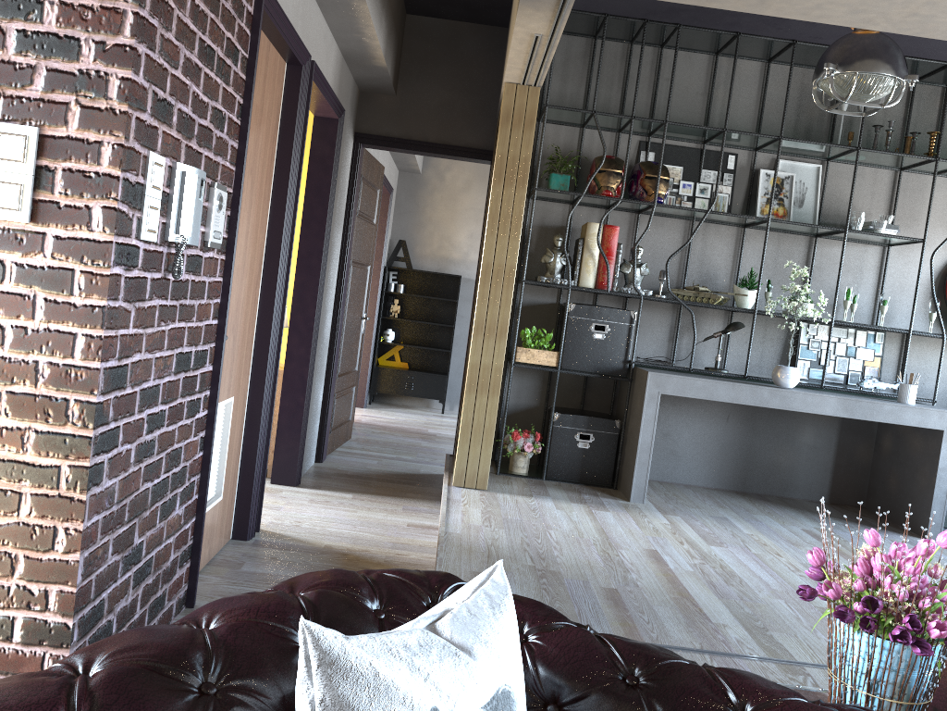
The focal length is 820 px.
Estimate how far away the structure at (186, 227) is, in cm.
274.0
